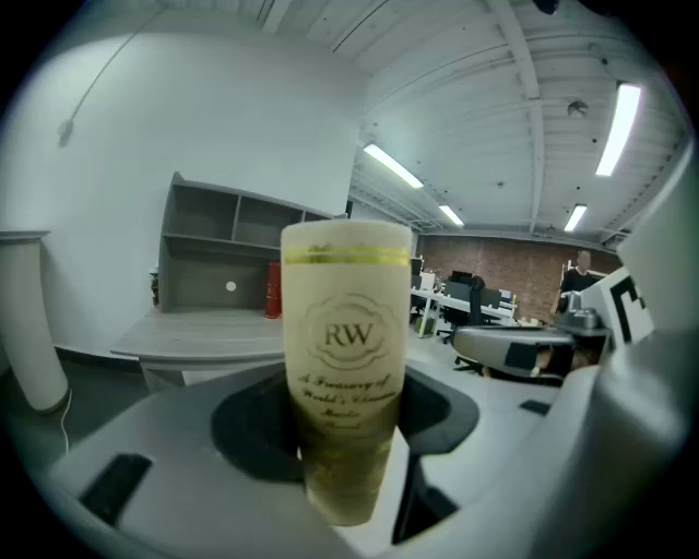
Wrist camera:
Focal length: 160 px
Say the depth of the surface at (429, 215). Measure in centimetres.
Approximately 407.2 cm
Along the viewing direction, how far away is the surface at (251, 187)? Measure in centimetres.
Approximately 69.5 cm
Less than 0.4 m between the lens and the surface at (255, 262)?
No
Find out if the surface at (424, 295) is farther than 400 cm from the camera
No
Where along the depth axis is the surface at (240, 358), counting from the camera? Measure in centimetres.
Approximately 40.4 cm
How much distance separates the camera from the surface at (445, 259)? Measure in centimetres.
Approximately 449.5 cm
